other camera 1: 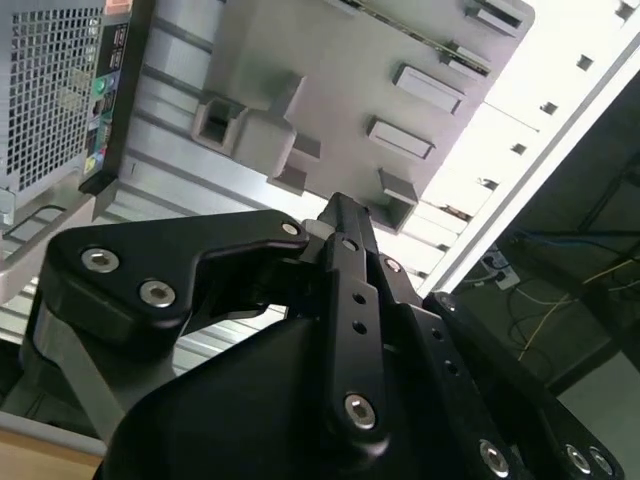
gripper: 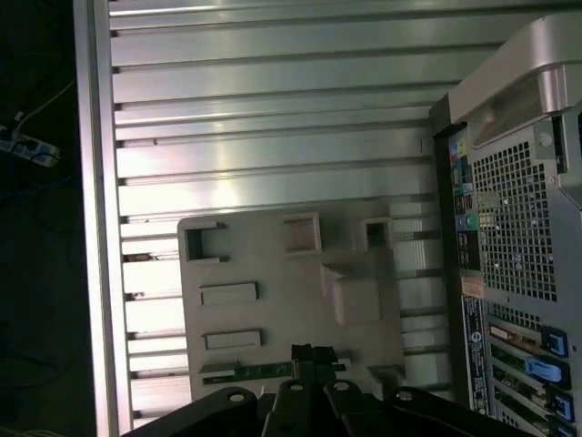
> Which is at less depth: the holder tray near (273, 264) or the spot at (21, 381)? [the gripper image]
The holder tray near (273, 264)
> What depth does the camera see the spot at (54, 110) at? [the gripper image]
Around 119.4 centimeters
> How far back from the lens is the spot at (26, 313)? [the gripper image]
Around 115.8 centimeters
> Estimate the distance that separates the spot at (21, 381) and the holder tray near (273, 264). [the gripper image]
Around 125.0 centimeters
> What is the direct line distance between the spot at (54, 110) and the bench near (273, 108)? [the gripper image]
Around 115.2 centimeters
